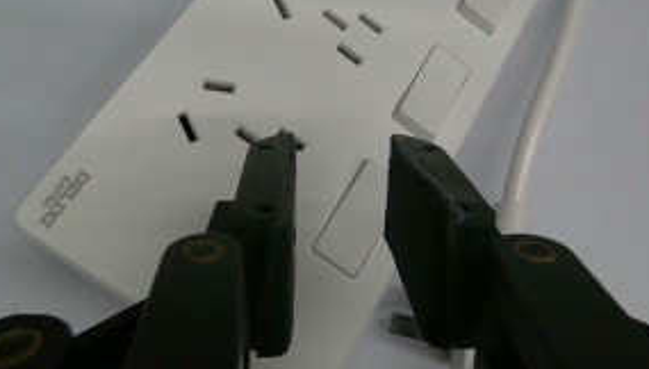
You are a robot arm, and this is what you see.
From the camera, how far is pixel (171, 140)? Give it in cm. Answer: Roughly 12.0 centimeters.
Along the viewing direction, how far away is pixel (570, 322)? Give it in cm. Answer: It's roughly 6.1 centimeters from the lens.
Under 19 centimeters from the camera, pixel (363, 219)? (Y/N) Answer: Y
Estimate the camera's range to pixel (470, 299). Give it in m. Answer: Somewhere near 0.078 meters.
